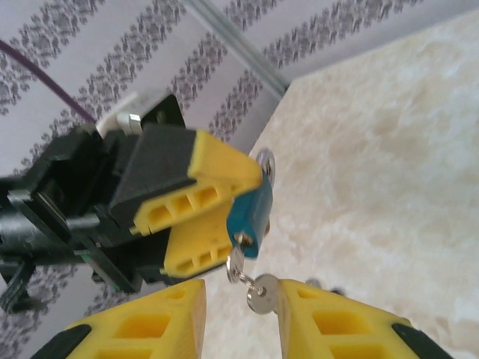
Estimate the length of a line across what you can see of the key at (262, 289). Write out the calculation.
True span ≈ 1.9 cm
Endpoints: (261, 314), (263, 274)
Span in the image = sqrt((263 - 261)^2 + (314 - 274)^2) = 40 px
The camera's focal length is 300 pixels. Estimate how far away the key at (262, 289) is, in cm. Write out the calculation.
Distance = focal length * true span / span in the image = 300 * 1.9 / 40 = 14.2 cm
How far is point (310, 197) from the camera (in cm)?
45.1
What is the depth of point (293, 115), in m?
0.653
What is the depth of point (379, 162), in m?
0.387
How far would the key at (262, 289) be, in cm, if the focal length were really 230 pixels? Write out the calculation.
Distance = focal length * true span / span in the image = 230 * 1.9 / 40 = 10.9 cm
